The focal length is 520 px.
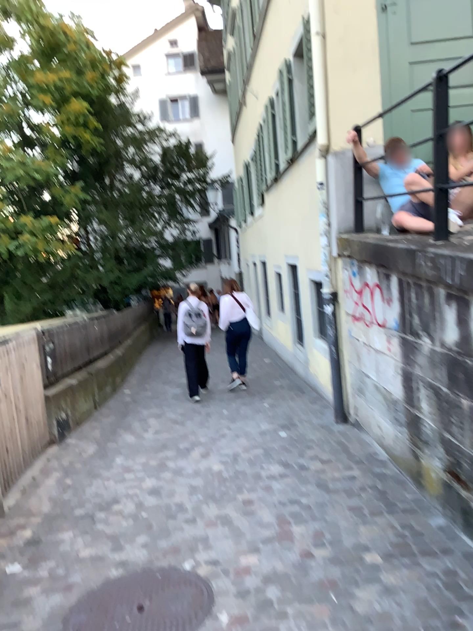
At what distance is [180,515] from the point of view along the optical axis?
140 inches

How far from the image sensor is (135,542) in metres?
3.25

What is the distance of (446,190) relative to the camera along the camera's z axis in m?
3.04

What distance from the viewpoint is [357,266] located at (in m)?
4.51

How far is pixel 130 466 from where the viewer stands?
15.5 ft

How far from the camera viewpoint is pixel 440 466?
306cm

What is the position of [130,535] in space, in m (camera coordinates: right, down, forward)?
(-0.67, 1.45, 3.36)

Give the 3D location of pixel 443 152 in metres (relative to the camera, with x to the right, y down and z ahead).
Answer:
(1.22, -0.91, 3.07)

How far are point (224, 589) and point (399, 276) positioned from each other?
7.06ft

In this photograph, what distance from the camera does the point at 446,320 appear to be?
2846 millimetres

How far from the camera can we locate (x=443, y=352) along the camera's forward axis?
2918 mm

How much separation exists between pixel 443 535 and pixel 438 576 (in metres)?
0.40

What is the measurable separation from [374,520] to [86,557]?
1745 mm

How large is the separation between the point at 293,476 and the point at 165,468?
46.4 inches

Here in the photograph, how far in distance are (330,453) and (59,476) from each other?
93.9 inches

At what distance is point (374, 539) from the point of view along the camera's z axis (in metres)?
2.94

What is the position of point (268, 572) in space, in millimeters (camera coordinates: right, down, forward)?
(173, 1379, 2746)
